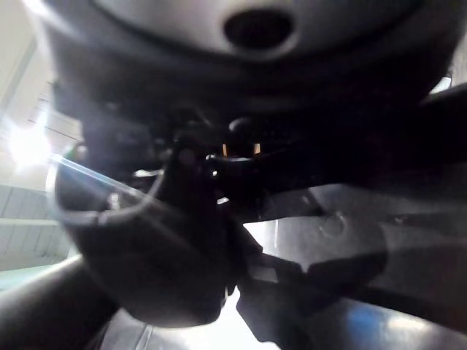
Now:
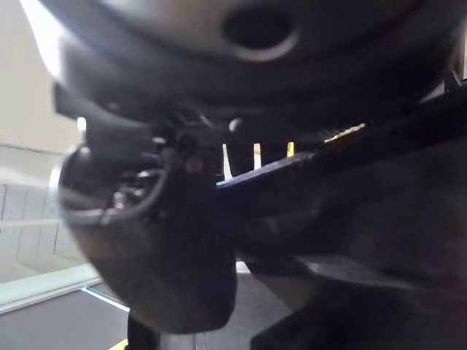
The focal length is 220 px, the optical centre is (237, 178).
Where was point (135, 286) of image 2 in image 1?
on the gripper
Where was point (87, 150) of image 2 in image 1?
on the gripper
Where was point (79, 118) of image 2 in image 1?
on the gripper
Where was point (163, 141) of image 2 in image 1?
moved
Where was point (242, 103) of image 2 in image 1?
on the gripper
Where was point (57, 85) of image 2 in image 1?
on the gripper
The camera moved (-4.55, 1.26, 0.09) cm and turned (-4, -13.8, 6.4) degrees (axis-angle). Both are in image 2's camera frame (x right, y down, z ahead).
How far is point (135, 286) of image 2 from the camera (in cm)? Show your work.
Match in image 1: it moves with the camera, so can't triangulate
Depth ≈ 5.8 cm
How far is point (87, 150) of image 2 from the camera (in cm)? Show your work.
Match in image 1: it moves with the camera, so can't triangulate
Depth ≈ 5.5 cm
